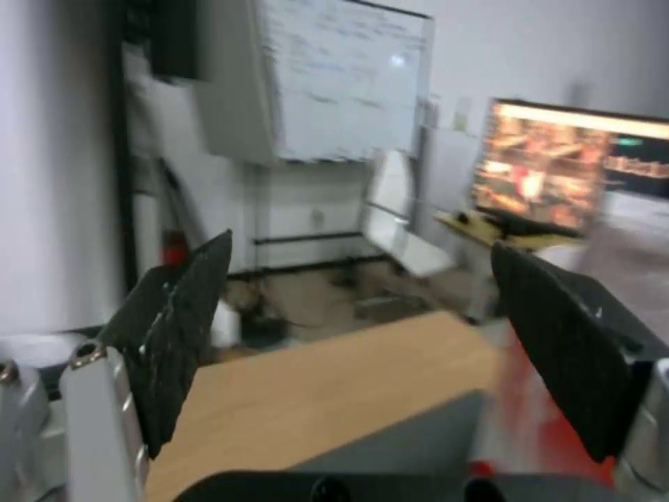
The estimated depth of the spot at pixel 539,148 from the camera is 135 cm.
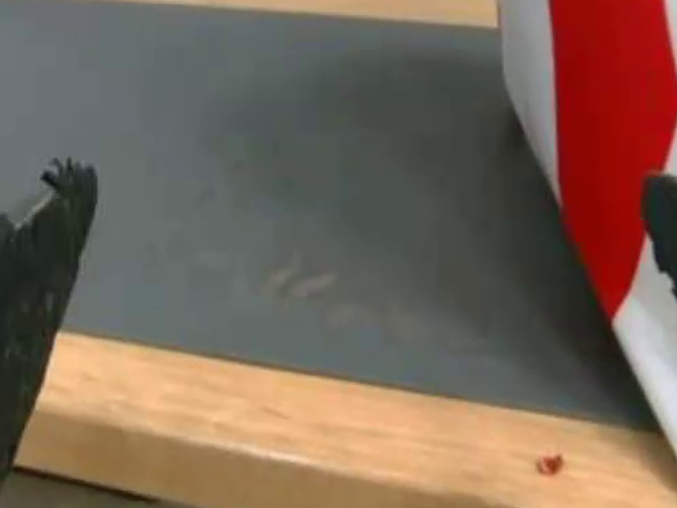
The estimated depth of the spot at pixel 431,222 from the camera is 33 cm.
